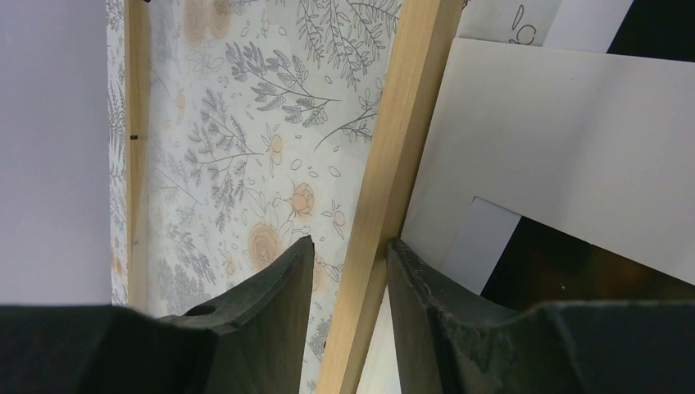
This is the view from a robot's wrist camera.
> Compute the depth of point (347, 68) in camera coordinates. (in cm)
16.3
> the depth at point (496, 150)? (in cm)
11.9
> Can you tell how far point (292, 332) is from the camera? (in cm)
9.8
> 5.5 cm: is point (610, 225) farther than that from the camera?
yes
